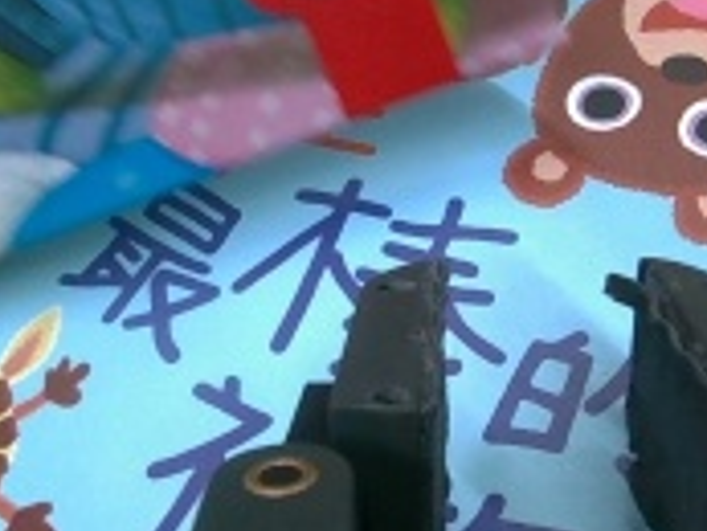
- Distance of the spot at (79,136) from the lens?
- Its depth is about 141 mm.
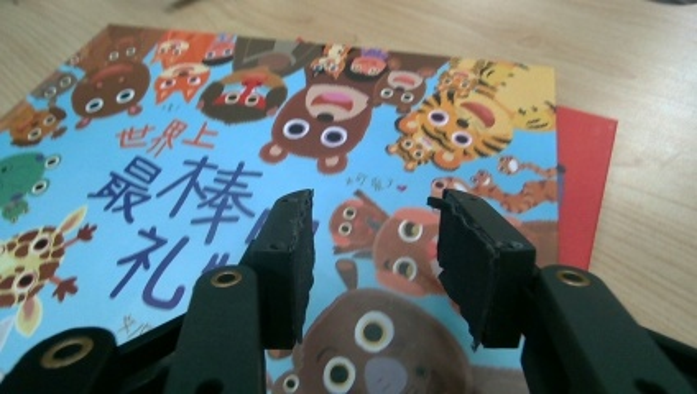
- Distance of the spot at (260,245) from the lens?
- Its depth is about 69 mm.
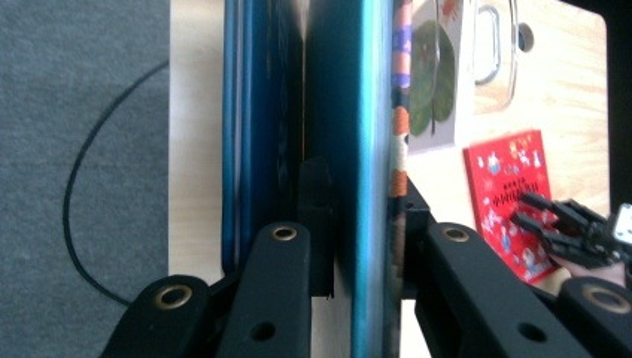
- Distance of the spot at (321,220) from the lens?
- Its depth is about 82 mm.
